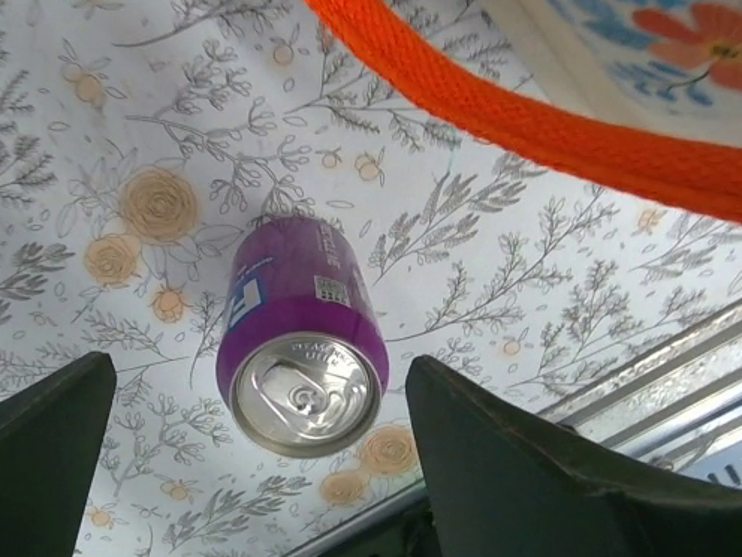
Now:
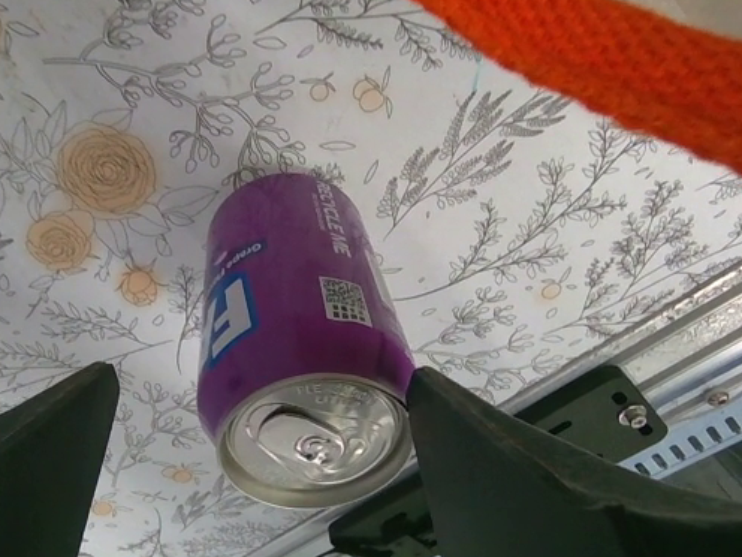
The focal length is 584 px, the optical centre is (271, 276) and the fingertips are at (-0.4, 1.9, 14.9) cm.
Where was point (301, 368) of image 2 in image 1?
[295, 327]
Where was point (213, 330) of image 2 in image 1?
[232, 312]
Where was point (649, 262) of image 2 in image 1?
[595, 330]
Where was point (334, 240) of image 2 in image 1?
[328, 257]
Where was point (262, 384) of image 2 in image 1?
[266, 339]
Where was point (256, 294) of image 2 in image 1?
[266, 284]
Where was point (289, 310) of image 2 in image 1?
[289, 292]
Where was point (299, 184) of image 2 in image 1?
[307, 225]
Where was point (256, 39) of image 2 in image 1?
[285, 117]
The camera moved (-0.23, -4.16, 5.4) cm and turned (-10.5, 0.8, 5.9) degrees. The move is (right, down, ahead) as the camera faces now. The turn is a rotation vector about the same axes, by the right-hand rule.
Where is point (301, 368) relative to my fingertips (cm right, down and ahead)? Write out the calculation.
In image 1: (295, 327)
Lens distortion: small
With the camera's turn undone = (295, 327) rotated by (10.5, -0.8, -5.9) degrees = (286, 218)
Shift in y = 218 - 368 = -150 px
Pixels from centre = 218 - 276 = -58 px
Depth = (focal length × move down - pixels from centre × move ahead) / shift = (584 × (-4.16) - (-58) × 5.4) / (-150) = (-2429.44 - (-313.2)) / (-150) = -2116.24 / (-150) = 14.1 cm
Right of the camera = (x - centre x) × depth / focal length = (301 - 271) × 14.1 / 584 = 0.7 cm
Down from the camera = (y - centre y) × depth / focal length = (368 - 276) × 14.1 / 584 = 2.2 cm
Offset = (right, down, depth) - fingertips = (0.7, 2.2, 14.1) - (-0.4, 1.9, 14.9) = (1.1, 0.3, -0.8) cm
Between the fingers? yes
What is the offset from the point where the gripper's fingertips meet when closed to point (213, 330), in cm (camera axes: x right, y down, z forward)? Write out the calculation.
In image 1: (232, 312)
Lens distortion: small
With the camera's turn undone = (232, 312) rotated by (10.5, -0.8, -5.9) degrees = (222, 209)
Shift in y = 209 - 330 = -121 px
Pixels from centre = 209 - 276 = -67 px
Depth = (focal length × move down - pixels from centre × move ahead) / shift = (584 × (-4.16) - (-67) × 5.4) / (-121) = (-2429.44 - (-361.8)) / (-121) = -2067.64 / (-121) = 17.1 cm
Right of the camera = (x - centre x) × depth / focal length = (213 - 271) × 17.1 / 584 = -1.7 cm
Down from the camera = (y - centre y) × depth / focal length = (330 - 276) × 17.1 / 584 = 1.6 cm
Offset = (right, down, depth) - fingertips = (-1.7, 1.6, 17.1) - (-0.4, 1.9, 14.9) = (-1.3, -0.3, 2.2) cm
Between the fingers? no
